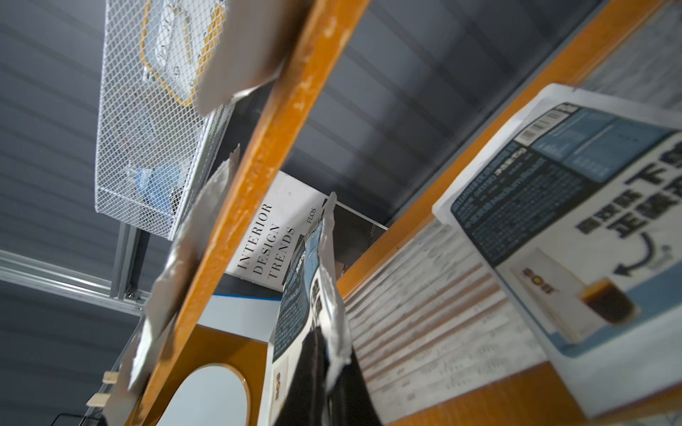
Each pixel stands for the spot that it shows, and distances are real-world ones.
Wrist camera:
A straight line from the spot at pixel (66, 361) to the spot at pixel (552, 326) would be 867 millimeters long.
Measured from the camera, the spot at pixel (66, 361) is 540 millimeters away.
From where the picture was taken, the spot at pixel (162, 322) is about 120 millimeters away.
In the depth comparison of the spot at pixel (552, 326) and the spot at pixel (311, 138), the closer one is the spot at pixel (552, 326).
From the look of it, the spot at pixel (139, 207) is 344 millimeters from the camera.
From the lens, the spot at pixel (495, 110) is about 399 millimeters away.
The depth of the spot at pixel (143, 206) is 344 millimeters.
